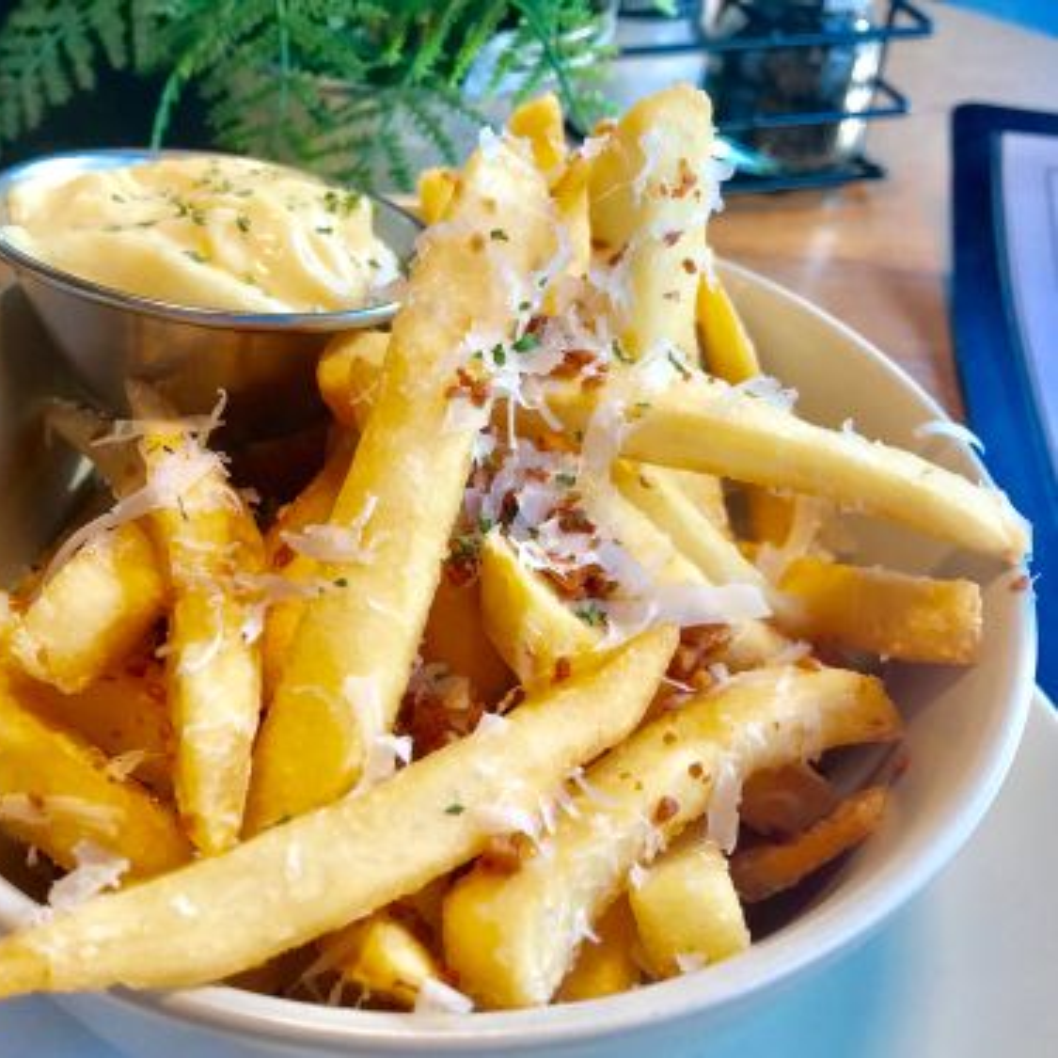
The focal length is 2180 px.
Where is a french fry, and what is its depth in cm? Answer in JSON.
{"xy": [331, 850], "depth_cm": 25.8}
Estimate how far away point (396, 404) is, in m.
0.291
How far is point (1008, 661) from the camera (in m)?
0.302
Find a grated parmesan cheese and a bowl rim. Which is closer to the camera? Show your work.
Grated parmesan cheese: pixel (723, 808), depth: about 28.1 cm
Bowl rim: pixel (156, 306), depth: about 34.3 cm
Depths: 28.1 < 34.3
Closer to the camera: grated parmesan cheese
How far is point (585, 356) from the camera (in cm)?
30.7
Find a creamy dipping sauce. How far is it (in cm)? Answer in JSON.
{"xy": [207, 235], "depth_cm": 35.2}
